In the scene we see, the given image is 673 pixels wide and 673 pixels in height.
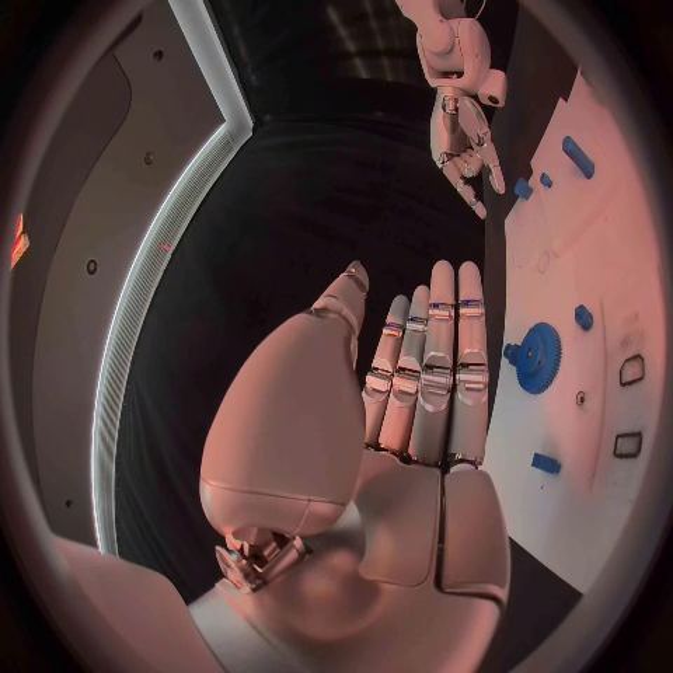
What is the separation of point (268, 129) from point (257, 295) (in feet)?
4.004

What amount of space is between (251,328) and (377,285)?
450 mm

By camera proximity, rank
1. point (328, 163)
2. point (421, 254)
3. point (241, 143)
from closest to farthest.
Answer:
1. point (421, 254)
2. point (328, 163)
3. point (241, 143)

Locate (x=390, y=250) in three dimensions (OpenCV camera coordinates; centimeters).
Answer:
(17.6, -24.3, 63.0)

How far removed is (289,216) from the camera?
743mm

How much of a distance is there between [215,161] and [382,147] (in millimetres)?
1120

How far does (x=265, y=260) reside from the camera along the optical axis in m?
0.703

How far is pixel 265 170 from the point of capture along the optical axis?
88.4cm

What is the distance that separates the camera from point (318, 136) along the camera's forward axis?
2.944ft

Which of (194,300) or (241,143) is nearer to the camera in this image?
(194,300)

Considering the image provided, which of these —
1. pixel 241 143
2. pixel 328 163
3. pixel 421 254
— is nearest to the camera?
pixel 421 254

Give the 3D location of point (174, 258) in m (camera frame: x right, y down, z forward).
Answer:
(-0.989, -0.377, 0.855)

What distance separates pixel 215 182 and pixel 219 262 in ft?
2.248

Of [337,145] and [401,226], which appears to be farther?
[337,145]

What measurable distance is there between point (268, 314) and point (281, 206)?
43.0 cm

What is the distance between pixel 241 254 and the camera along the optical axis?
737mm

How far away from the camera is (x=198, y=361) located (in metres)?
0.649

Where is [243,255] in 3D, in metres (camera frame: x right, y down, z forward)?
(-0.413, -0.279, 0.733)

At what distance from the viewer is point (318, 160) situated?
82.4 centimetres

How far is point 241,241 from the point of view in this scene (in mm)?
757

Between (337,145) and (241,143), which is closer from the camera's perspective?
(337,145)

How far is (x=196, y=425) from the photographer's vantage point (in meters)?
0.586

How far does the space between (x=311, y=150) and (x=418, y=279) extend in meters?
0.834
